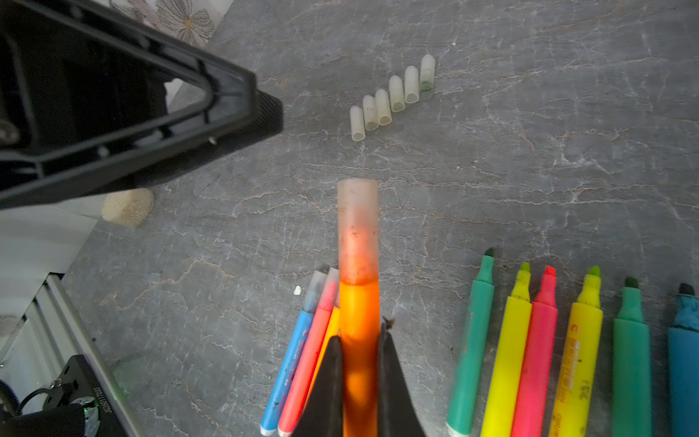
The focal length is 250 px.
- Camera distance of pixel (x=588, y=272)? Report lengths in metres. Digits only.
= 0.17
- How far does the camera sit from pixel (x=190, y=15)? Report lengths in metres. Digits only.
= 0.51
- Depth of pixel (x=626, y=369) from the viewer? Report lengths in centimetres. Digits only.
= 14
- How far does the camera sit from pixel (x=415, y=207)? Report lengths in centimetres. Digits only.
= 23
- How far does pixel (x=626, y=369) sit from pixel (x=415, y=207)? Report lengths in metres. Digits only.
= 0.16
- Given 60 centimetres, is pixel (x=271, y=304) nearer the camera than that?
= yes
